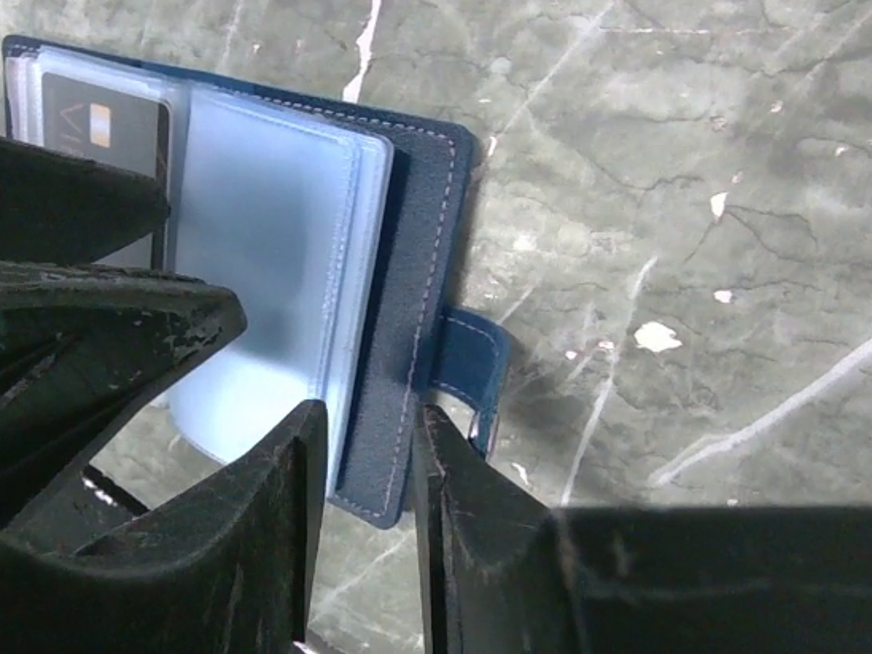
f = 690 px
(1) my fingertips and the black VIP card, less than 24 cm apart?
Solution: Yes
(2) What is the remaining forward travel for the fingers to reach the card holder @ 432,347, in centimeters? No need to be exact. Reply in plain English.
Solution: Along where the gripper points, the separation between its tips and the card holder @ 432,347 is 2 cm.
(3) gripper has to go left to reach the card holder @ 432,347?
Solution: No
